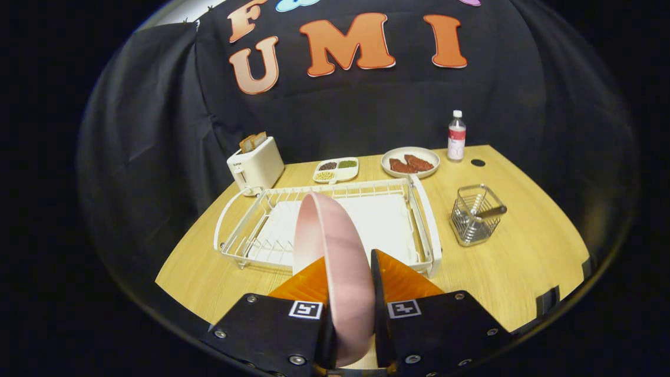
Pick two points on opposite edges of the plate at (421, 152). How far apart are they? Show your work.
True span: about 20.4 cm
Edge pixels: (380, 161), (439, 163)
Apparent span = sqrt((439 - 380)^2 + (163 - 161)^2) = 59 px
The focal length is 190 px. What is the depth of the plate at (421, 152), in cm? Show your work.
Distance from the camera = focal length * true span / apparent span = 190 * 20.4 / 59 = 65.7 cm
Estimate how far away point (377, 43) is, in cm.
56.9
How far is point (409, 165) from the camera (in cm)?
62.1
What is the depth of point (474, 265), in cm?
25.1
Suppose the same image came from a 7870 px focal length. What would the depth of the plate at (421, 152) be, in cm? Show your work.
Distance from the camera = focal length * true span / apparent span = 7870 * 20.4 / 59 = 2721.2 cm
